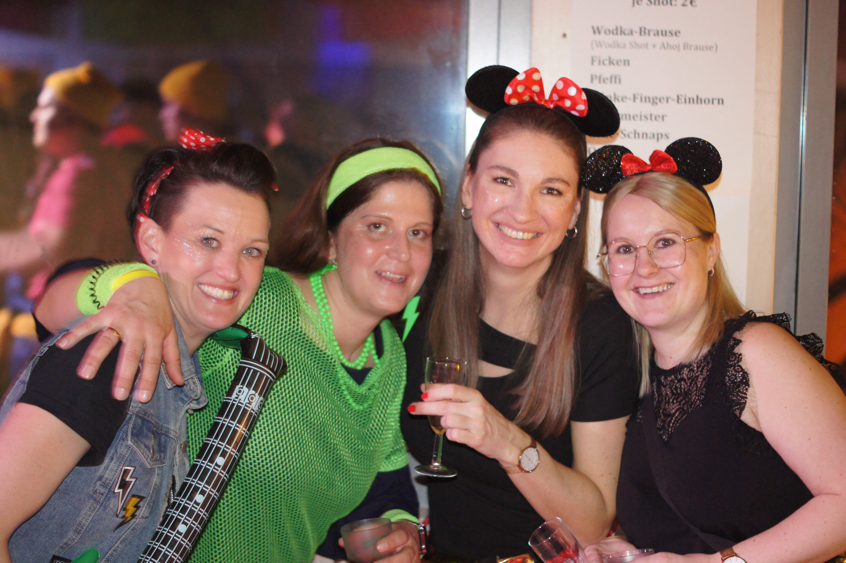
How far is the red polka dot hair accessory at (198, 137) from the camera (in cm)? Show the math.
Opposite edges: (183, 128), (222, 141)
Real size ≈ 5.4 cm
Size in the image = √((222 − 183)² + (141 − 128)²) = 41 px
Focal length ≈ 1760 px
Depth = focal length × real size / size in the image = 1760 × 5.4 / 41 = 231.8 cm
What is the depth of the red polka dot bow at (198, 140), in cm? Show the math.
Opposite edges: (182, 128), (222, 141)
Real size ≈ 5.5 cm
Size in the image = √((222 − 182)² + (141 − 128)²) = 42 px
Depth = focal length × real size / size in the image = 1760 × 5.5 / 42 = 230.5 cm
